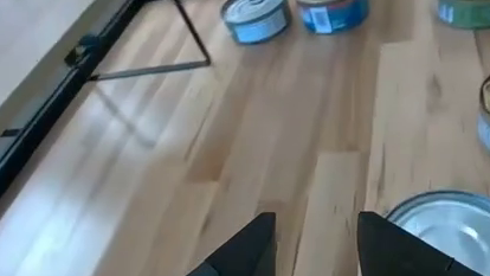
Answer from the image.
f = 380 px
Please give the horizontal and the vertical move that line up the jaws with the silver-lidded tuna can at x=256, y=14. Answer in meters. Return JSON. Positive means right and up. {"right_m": -0.047, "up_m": 0.067}
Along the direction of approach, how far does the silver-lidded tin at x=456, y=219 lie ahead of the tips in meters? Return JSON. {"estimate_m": 0.102}
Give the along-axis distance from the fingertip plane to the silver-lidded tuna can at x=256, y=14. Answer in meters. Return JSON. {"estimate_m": 0.384}
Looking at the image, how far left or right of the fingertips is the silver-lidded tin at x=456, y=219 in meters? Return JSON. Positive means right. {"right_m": 0.088}
